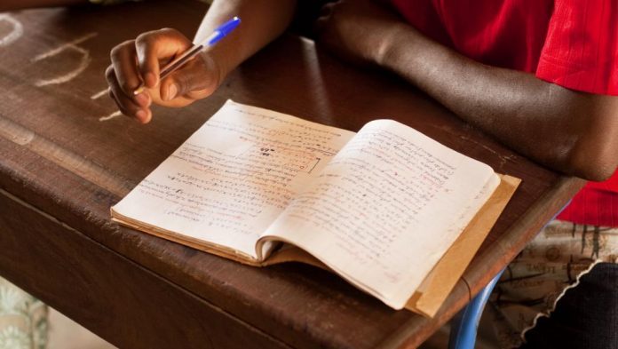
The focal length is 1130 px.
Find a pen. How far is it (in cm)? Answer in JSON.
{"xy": [195, 50], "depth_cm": 104.7}
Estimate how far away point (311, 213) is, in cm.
90.3
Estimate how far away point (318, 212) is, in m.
0.90
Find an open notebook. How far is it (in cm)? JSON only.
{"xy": [320, 197], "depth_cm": 91.9}
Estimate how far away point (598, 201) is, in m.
1.11
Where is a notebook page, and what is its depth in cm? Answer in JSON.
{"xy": [233, 177], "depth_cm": 98.9}
